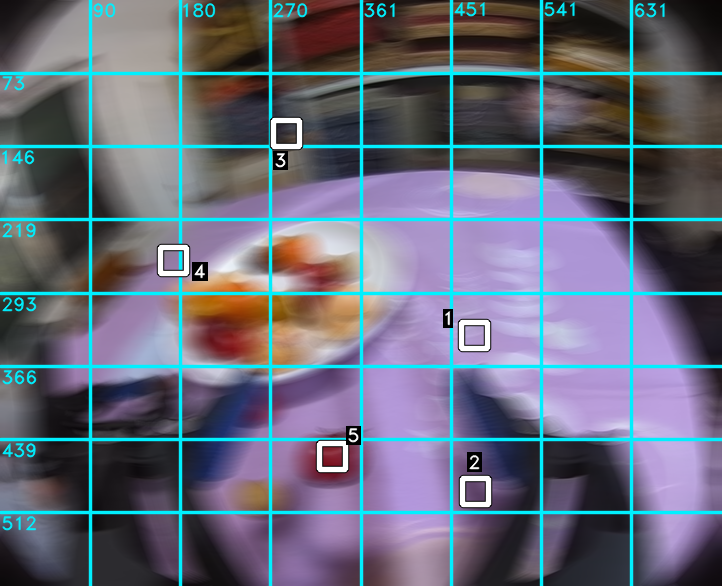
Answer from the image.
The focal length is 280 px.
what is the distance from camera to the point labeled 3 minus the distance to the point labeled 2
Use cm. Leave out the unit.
116.4

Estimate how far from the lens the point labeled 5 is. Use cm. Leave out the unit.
14.3

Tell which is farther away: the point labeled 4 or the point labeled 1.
point labeled 4

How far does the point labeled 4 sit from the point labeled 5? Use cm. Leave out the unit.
56.5

